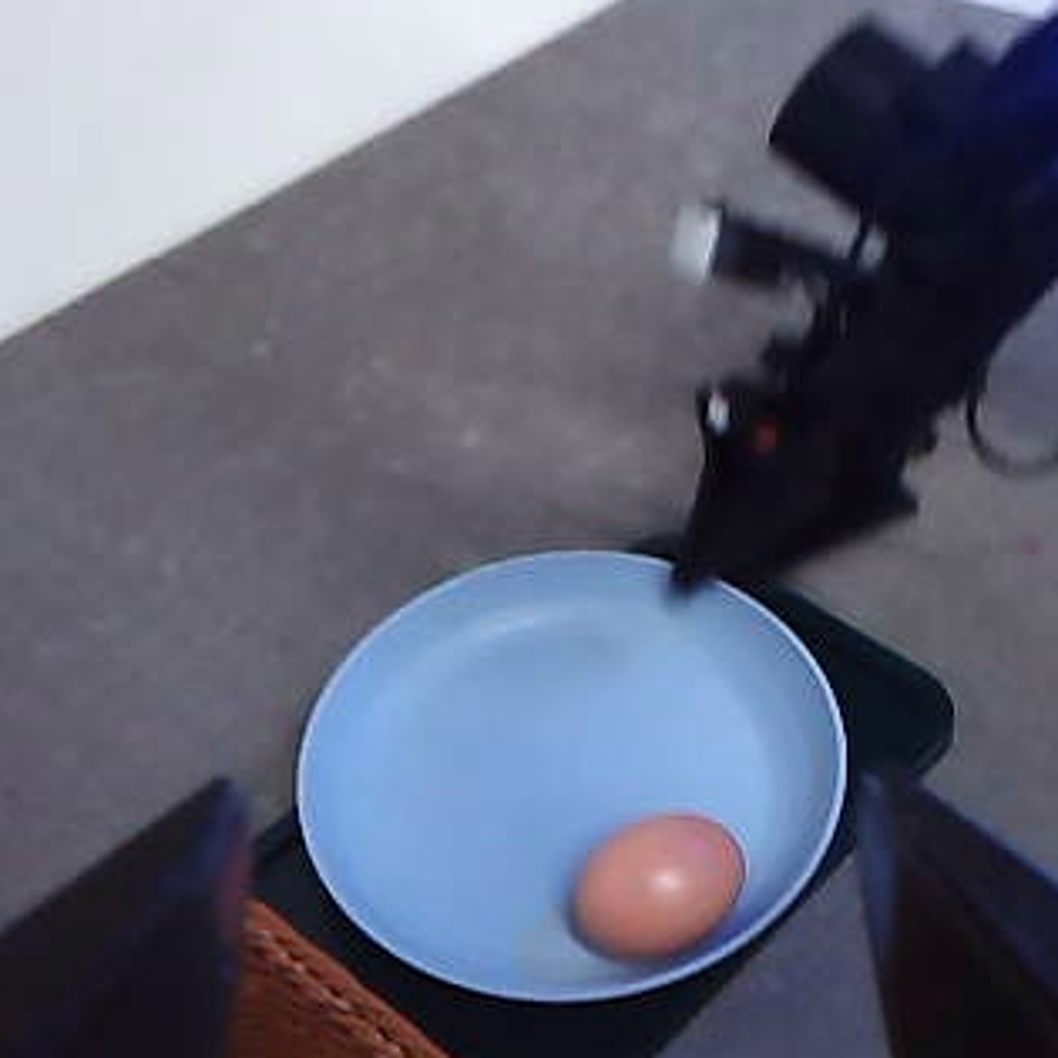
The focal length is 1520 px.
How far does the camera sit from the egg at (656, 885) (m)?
0.509 m
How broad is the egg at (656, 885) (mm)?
58 mm
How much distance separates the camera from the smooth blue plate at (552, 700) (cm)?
62.0 cm
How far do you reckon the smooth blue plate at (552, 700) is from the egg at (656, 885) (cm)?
12.4 cm
